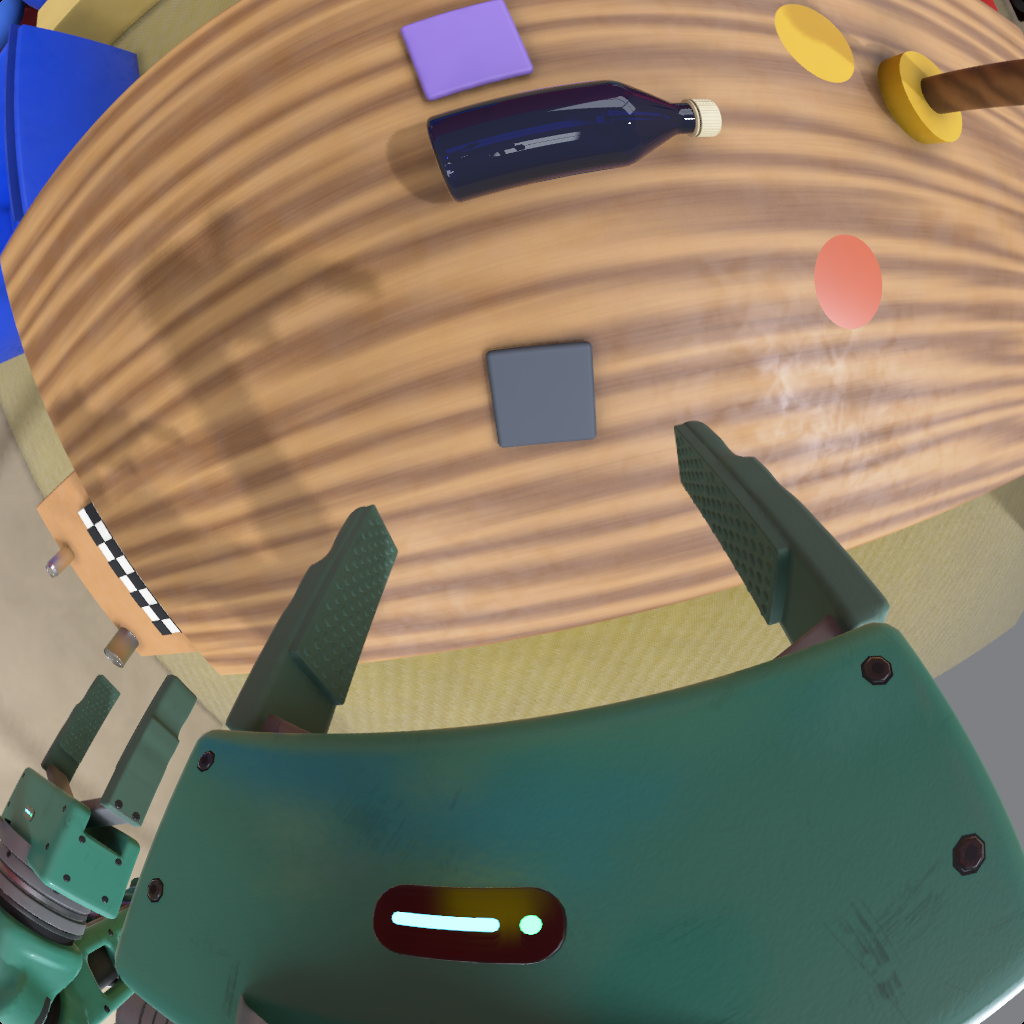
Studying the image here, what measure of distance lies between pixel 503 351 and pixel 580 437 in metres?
0.105

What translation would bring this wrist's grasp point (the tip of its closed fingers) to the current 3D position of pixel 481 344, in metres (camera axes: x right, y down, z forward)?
(-0.031, -0.139, 0.212)

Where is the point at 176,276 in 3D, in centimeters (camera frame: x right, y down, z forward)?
(-34.5, -24.2, 30.7)

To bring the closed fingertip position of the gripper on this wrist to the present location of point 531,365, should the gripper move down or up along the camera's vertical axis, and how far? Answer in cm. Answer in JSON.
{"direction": "up", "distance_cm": 11.9}

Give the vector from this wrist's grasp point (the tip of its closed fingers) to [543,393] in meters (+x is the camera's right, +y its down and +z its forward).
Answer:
(0.023, -0.097, 0.225)

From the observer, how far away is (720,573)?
0.485 meters

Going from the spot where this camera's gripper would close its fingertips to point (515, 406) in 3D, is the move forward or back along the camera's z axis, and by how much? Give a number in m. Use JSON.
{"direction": "forward", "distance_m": 0.232}

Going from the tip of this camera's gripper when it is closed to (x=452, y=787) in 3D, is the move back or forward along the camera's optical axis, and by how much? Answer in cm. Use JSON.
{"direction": "back", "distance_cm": 10.5}

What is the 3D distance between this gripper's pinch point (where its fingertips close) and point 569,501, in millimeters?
297

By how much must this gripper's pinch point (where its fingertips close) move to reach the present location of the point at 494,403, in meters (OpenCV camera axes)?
(-0.020, -0.090, 0.231)

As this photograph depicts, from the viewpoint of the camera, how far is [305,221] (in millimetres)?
295

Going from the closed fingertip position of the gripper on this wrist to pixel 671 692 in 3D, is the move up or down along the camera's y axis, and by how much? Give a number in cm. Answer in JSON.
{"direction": "down", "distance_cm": 2.7}

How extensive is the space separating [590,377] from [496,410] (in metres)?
0.088

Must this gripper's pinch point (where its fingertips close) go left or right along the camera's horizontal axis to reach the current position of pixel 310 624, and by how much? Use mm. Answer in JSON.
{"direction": "left", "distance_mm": 55}

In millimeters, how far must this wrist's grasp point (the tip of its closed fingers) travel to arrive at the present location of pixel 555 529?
313

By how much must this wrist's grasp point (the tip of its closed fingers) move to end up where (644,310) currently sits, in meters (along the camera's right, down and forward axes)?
(0.110, -0.168, 0.192)

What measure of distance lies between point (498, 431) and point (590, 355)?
0.352 ft

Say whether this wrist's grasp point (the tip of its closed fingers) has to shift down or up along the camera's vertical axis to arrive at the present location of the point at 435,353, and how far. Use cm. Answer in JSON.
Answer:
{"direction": "up", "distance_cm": 13.3}

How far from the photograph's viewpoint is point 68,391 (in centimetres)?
35.8

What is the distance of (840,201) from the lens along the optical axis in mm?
258
